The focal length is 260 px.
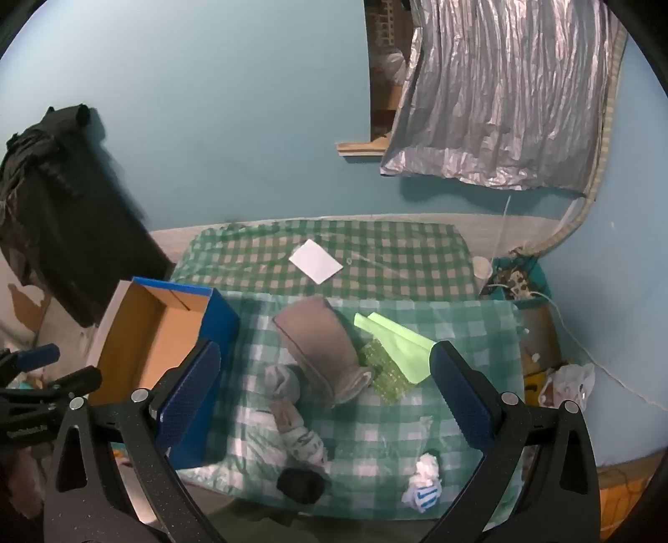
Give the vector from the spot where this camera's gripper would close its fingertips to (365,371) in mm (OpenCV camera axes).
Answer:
(57, 104, 204)

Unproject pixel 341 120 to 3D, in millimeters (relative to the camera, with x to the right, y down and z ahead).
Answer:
(53, -443, 668)

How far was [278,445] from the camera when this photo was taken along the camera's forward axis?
330 mm

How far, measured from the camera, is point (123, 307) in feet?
1.285

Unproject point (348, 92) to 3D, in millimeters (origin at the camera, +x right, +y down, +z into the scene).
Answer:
(70, -493, 592)

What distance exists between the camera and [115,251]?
34.32 inches

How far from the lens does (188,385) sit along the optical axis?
7.7cm

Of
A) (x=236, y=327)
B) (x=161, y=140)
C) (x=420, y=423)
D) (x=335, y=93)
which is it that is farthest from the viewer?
(x=161, y=140)

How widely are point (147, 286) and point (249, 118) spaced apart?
560 millimetres

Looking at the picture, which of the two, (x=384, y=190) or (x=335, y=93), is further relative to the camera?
(x=384, y=190)

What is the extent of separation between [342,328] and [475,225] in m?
0.887

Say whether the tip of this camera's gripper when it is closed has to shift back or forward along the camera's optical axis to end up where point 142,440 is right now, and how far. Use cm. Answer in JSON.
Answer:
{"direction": "back", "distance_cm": 8.5}

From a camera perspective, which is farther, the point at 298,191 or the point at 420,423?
the point at 298,191

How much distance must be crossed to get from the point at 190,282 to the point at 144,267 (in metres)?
0.392

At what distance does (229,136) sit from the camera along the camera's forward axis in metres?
0.716

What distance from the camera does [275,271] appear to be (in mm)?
954

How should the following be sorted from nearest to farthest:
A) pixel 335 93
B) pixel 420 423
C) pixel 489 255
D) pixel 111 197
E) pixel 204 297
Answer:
1. pixel 420 423
2. pixel 204 297
3. pixel 335 93
4. pixel 111 197
5. pixel 489 255

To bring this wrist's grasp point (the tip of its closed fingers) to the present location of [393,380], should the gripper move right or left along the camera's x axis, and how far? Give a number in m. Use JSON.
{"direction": "right", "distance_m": 0.108}

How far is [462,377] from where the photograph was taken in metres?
0.076

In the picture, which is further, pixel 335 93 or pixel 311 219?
pixel 311 219

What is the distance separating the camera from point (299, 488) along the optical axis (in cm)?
25.3

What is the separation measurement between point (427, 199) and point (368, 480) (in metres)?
0.902

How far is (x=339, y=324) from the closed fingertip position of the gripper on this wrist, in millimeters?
281

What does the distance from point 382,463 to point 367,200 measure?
2.726 ft

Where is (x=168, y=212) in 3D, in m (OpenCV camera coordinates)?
(-0.702, -0.262, 0.998)

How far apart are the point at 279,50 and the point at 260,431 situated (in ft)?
2.776

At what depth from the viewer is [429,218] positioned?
95.7cm
